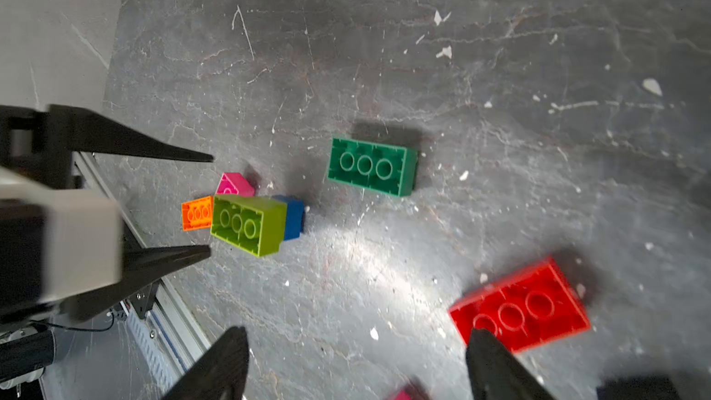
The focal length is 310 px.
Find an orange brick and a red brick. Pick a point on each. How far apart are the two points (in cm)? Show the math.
Orange brick: pixel (197, 213), depth ~ 37.0 cm
Red brick: pixel (522, 311), depth ~ 17.3 cm
Gap in the image plane ~ 28.7 cm
Depth gap = 37.0 - 17.3 = 19.7 cm
Total distance = sqrt(gap in the image plane**2 + depth gap**2) = sqrt(28.7**2 + 19.7**2) = 34.8 cm
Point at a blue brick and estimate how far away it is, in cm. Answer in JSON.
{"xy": [291, 215], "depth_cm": 27.3}
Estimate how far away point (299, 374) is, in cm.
28.9
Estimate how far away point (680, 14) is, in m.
0.154
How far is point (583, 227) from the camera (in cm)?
17.4
